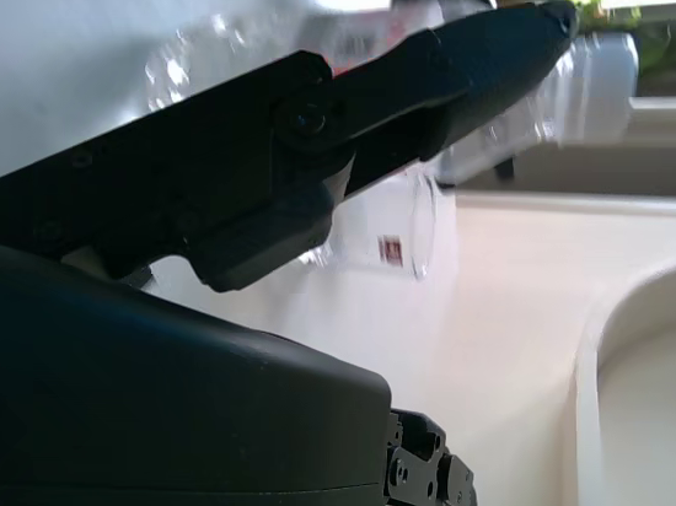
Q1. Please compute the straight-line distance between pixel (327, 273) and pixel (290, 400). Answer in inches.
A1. 12.6

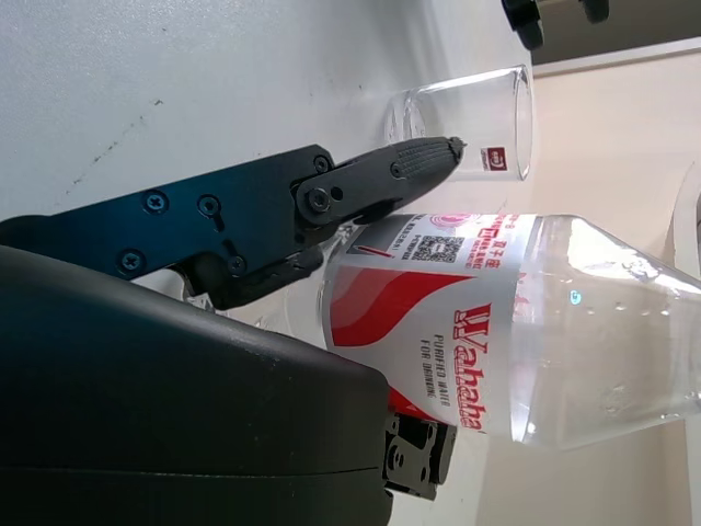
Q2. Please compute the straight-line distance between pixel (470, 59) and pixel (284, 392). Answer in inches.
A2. 18.1

